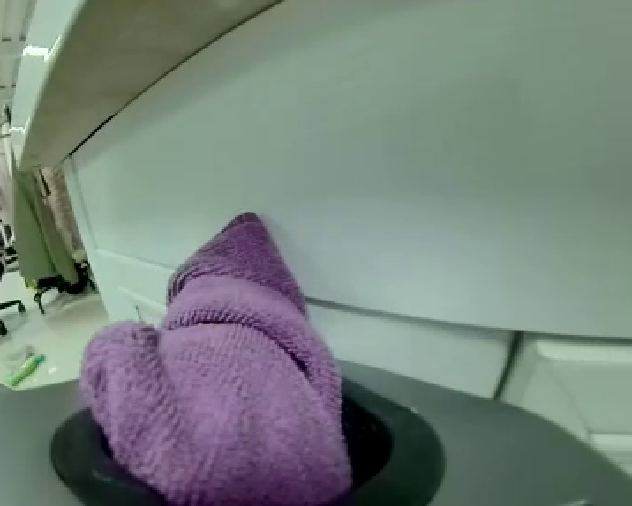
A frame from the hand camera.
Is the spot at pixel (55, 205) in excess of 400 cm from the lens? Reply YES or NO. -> NO.
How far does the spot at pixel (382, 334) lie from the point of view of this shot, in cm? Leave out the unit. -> 8.1
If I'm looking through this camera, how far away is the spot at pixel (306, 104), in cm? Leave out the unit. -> 6.3
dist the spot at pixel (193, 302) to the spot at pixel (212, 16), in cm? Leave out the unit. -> 7.9
